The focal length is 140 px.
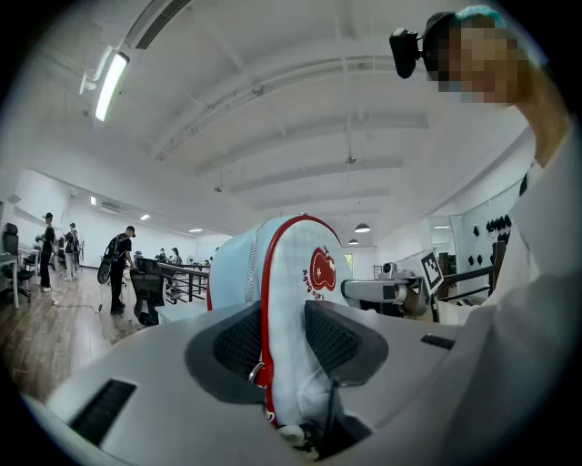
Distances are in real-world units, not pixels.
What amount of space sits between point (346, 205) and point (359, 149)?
3034mm

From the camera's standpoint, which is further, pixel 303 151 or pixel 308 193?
pixel 308 193

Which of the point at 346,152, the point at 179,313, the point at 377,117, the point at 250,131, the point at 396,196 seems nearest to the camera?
the point at 179,313

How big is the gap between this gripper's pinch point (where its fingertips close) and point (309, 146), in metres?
3.576

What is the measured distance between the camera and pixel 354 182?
420.3 cm

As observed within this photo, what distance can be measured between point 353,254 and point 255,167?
24.569 feet

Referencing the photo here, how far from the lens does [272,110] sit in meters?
1.931

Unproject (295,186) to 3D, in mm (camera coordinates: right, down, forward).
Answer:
(215, -1687, 4700)

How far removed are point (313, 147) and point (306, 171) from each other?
1012mm

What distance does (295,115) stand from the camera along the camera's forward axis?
6.853 ft

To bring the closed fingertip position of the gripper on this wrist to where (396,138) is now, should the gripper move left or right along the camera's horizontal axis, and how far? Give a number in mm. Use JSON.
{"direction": "right", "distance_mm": 2387}

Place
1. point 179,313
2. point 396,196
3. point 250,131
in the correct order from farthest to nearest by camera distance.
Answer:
1. point 396,196
2. point 250,131
3. point 179,313

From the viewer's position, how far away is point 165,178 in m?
2.812

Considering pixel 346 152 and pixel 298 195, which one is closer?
pixel 346 152

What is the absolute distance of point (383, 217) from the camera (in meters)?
6.061

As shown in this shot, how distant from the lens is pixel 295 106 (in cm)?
188.1

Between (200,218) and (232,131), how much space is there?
2.871 metres

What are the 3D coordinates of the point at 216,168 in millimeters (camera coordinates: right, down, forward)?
(-1960, -1770, 3290)

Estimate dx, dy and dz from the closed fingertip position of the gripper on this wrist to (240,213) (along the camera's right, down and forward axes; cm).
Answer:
(-211.4, -94.0, 564.5)

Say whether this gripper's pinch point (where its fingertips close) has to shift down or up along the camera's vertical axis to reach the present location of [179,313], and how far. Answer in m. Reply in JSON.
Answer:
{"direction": "down", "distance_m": 0.685}

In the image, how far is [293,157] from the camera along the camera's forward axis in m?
3.323

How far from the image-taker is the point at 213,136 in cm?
241.0

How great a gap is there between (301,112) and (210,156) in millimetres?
2464

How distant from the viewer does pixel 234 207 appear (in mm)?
5379

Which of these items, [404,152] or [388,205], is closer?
[404,152]

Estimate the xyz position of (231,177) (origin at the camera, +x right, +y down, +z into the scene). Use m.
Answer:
(-1.855, -1.834, 4.064)

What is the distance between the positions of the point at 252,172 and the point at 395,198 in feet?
18.032
